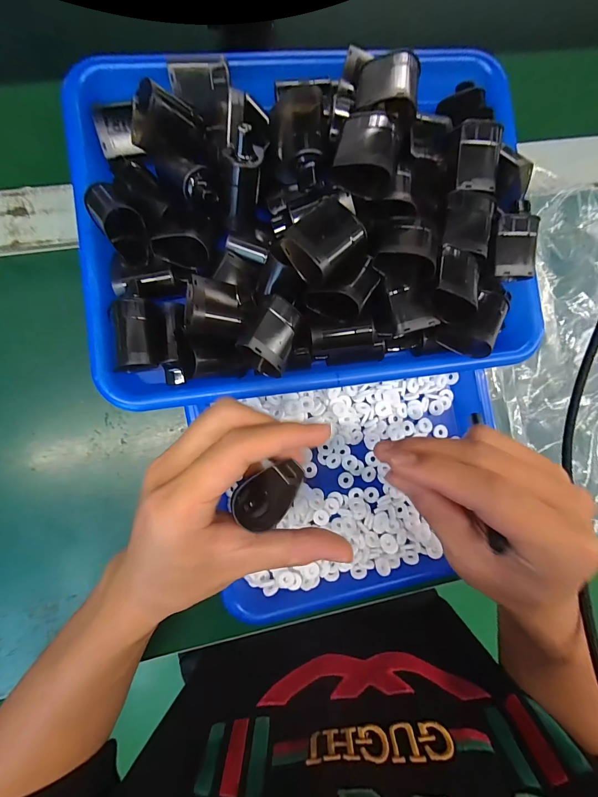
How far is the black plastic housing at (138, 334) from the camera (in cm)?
21.4
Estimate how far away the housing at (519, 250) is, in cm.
24.2
